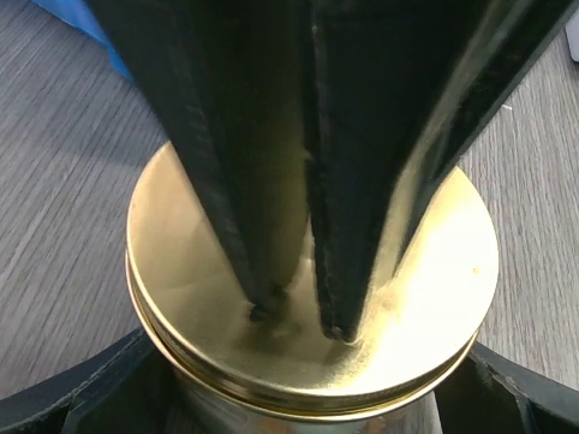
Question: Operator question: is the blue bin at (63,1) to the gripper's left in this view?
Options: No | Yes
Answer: Yes

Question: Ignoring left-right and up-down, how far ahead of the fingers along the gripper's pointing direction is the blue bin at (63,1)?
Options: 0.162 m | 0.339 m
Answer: 0.162 m

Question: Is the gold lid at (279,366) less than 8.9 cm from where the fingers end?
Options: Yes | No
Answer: Yes

